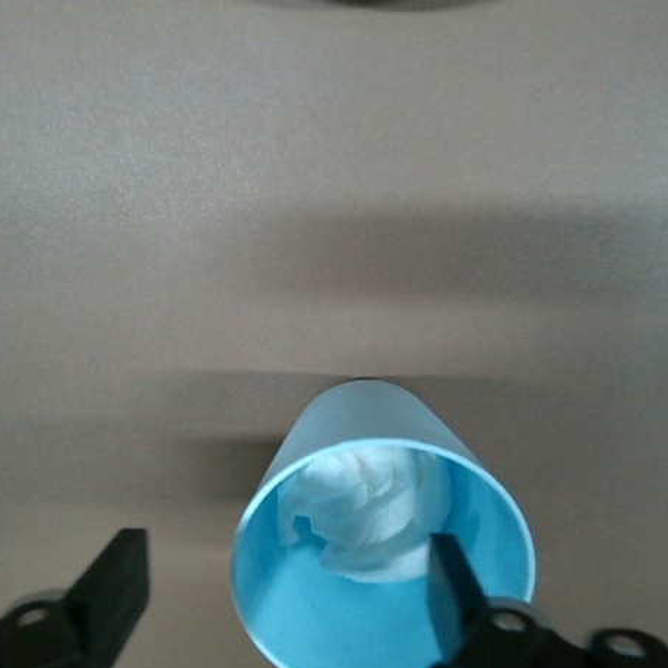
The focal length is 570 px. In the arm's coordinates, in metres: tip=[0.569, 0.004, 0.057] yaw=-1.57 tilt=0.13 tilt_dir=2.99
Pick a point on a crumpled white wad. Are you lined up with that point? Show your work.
Crumpled white wad: pixel (363, 512)
Where the gripper would land: (295, 512)
Offset right in the picture: about 0.024 m
Offset up in the picture: about 0.000 m
Picture right, in the arm's axes = (cos(yaw), sin(yaw)) = (cos(-1.57), sin(-1.57)) = (0.001, -1.000)
Picture up, in the arm's axes = (-sin(yaw), cos(yaw)) = (1.000, 0.001)
Move = offset right * picture right + offset up * picture up = 0.024 * (0.001, -1.000) + 0.000 * (1.000, 0.001) = (0.000, -0.024) m
Goal = tip + move = (0.569, 0.004) + (0.000, -0.024) = (0.569, -0.020) m
Distance to move = sqrt(0.000^2 + (-0.024)^2) = 0.024 m
Lined up (within 0.02 m)? 0.024 >= 0.02, so no
